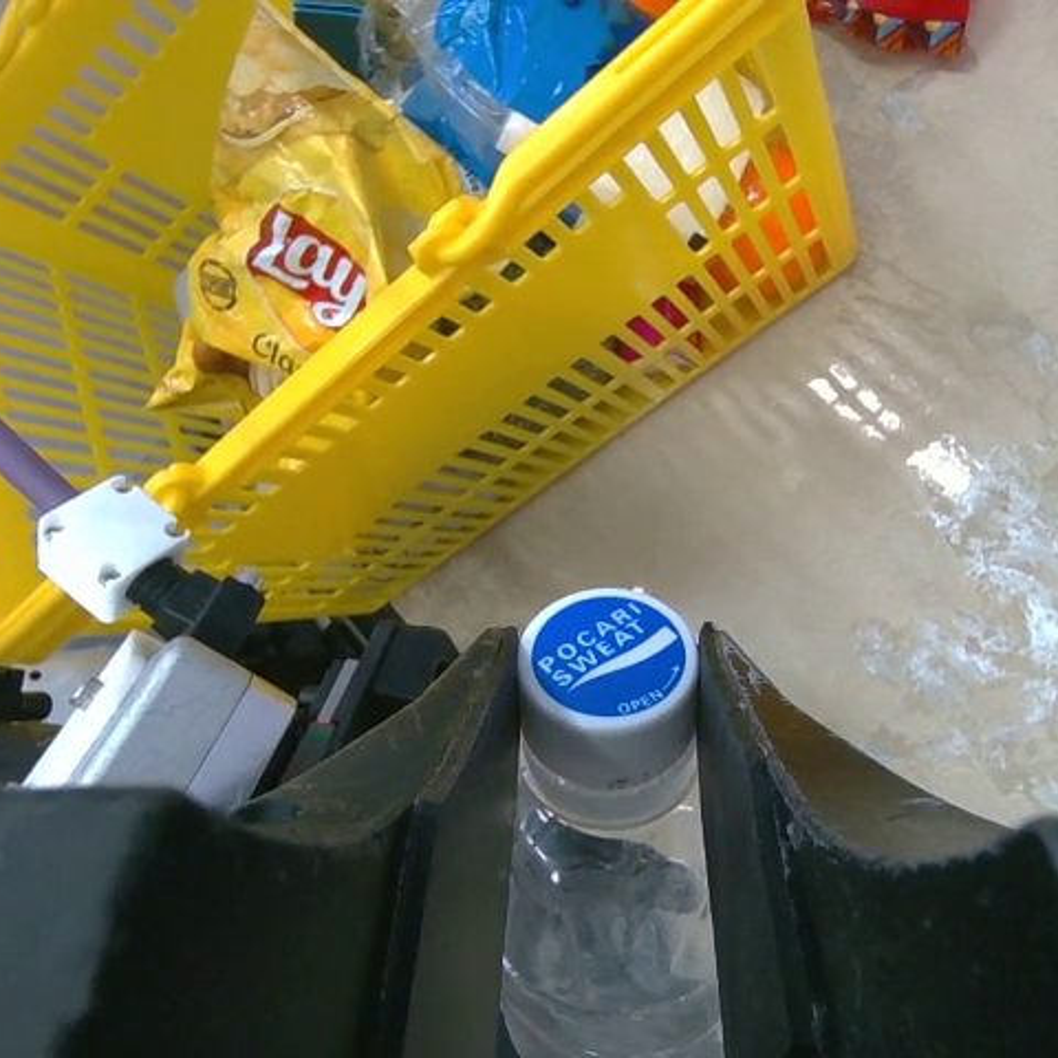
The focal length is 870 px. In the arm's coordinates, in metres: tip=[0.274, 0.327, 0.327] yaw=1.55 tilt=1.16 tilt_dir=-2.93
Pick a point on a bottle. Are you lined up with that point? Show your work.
Bottle: at (607, 821)
Going straight down, the gripper lands at: (608, 646)
Offset right in the picture ≈ -0.003 m
Offset up in the picture ≈ -0.030 m
Picture right, in the arm's axes = (cos(yaw), sin(yaw)) = (cos(1.55), sin(1.55)) = (0.021, 1.000)
Picture up, in the arm's axes = (-sin(yaw), cos(yaw)) = (-1.000, 0.021)
Move = offset right × picture right + offset up × picture up = -0.003 × (0.021, 1.000) + (-0.030) × (-1.000, 0.021) = (0.030, -0.004) m
Goal = tip + move = (0.274, 0.327) + (0.030, -0.004) = (0.304, 0.323) m
Distance to move = √(0.030² + (-0.004)²) = 0.030 m
Lined up (within 0.02 m)? 0.030 ≥ 0.02, so no
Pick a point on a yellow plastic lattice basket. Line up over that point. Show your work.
Yellow plastic lattice basket: at (563, 303)
Going straight down, the gripper lands at: (608, 646)
Offset right in the picture ≈ -0.101 m
Offset up in the picture ≈ 0.159 m
Picture right, in the arm's axes = (cos(yaw), sin(yaw)) = (cos(1.55), sin(1.55)) = (0.021, 1.000)
Picture up, in the arm's axes = (-sin(yaw), cos(yaw)) = (-1.000, 0.021)
Move = offset right × picture right + offset up × picture up = -0.101 × (0.021, 1.000) + 0.159 × (-1.000, 0.021) = (-0.161, -0.098) m
Goal = tip + move = (0.274, 0.327) + (-0.161, -0.098) = (0.113, 0.229) m
Distance to move = √((-0.161)² + (-0.098)²) = 0.188 m
Lined up before the move (within 0.02 m)? 0.188 ≥ 0.02, so no
